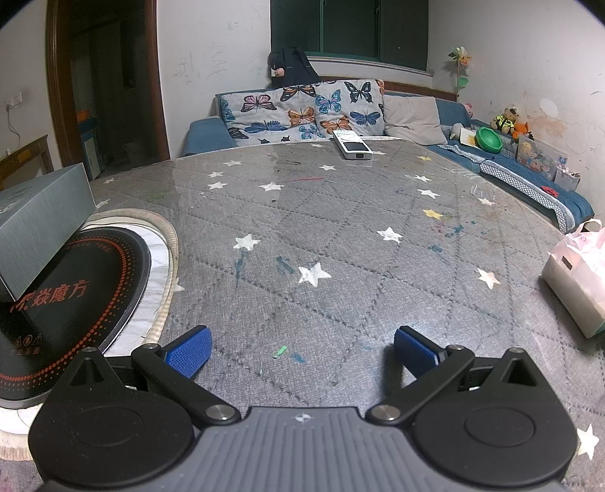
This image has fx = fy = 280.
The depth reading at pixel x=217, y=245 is 0.23 m.
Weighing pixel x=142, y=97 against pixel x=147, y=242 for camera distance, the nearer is pixel x=147, y=242.
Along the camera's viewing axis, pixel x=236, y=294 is 0.19 m out.
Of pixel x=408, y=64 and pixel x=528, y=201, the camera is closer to pixel x=528, y=201.
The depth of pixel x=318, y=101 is 1.68 m.
